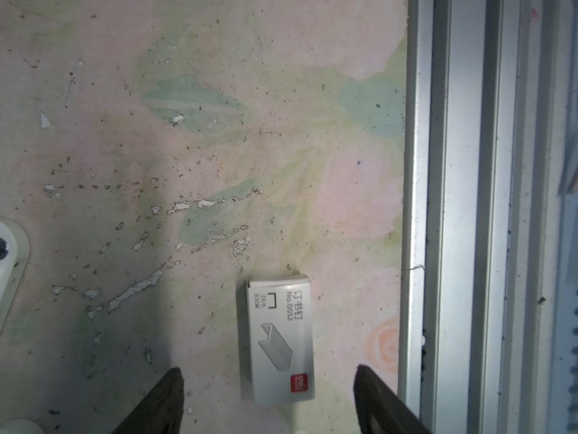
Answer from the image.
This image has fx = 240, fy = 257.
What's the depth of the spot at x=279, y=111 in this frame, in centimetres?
13.0 centimetres
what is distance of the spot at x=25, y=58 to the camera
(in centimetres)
11.0 centimetres
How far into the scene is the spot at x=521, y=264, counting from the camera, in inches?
6.0 inches
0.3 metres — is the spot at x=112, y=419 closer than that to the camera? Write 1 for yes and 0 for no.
1
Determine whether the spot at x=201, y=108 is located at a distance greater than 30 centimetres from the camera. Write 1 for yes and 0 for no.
0
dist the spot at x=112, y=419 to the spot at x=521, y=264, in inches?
9.5 inches
